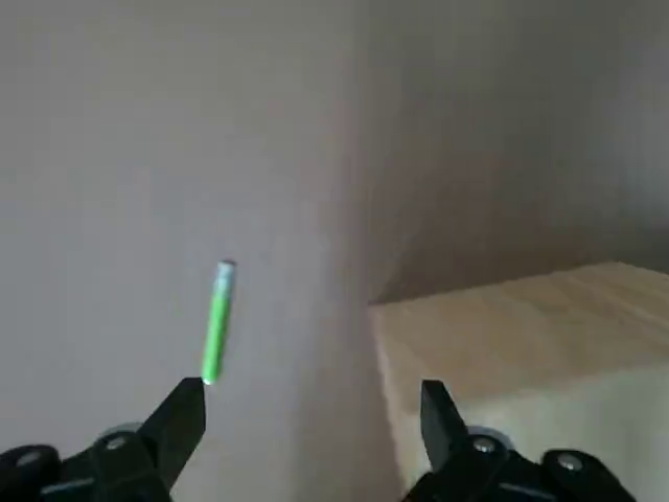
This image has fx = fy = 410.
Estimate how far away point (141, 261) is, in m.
0.404
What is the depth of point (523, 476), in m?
0.094
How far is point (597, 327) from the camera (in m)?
0.280
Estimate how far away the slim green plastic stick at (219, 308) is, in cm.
43.3
